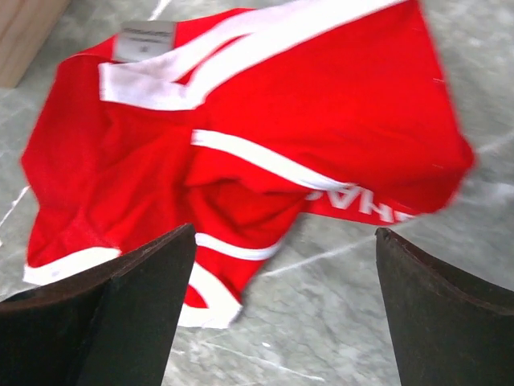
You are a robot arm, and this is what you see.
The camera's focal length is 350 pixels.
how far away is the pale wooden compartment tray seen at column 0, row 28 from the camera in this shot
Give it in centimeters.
22.0
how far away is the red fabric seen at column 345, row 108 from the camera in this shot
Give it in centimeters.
17.0
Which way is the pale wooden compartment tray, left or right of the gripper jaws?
left
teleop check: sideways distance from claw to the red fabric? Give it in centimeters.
right by 3.0
